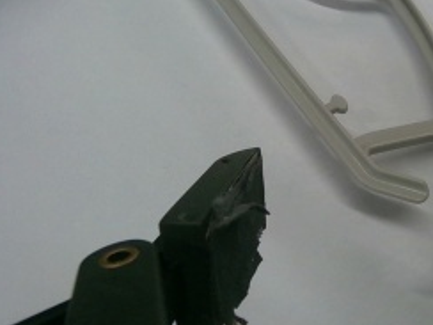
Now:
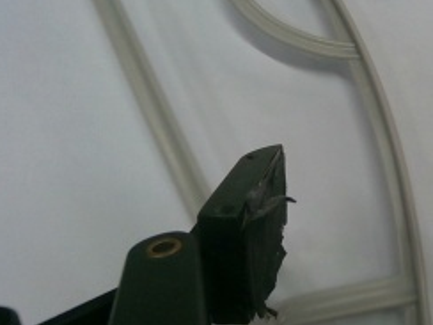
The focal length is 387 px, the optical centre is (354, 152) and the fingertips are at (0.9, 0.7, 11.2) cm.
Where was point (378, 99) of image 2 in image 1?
[413, 18]
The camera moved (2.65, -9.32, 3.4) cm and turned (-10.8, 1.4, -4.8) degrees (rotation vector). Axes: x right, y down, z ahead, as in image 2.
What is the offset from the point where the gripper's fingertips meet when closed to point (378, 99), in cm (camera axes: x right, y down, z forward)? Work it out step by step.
Same point in image 1: (413, 18)
Lens distortion: small
With the camera's turn undone = (413, 18) rotated by (10.8, -1.4, 4.8) degrees = (423, -64)
Shift in y = -64 − 99 = -163 px
Pixels from centre = -64 − 152 = -216 px
Depth = (focal length × move down − pixels from centre × move ahead) ÷ shift = (387 × (-9.32) − (-216) × 3.4) ÷ (-163) = (-3606.84 − (-734.4)) ÷ (-163) = -2872.44 ÷ (-163) = 17.6 cm
Right of the camera = (x − centre x) × depth ÷ focal length = (378 − 354) × 17.6 ÷ 387 = 1.1 cm
Down from the camera = (y − centre y) × depth ÷ focal length = (99 − 152) × 17.6 ÷ 387 = -2.4 cm
From the fingertips = (right, down, depth) − fingertips = (1.1, -2.4, 17.6) − (0.9, 0.7, 11.2) = (0.2, -3.1, 6.4) cm
Between the fingers? no
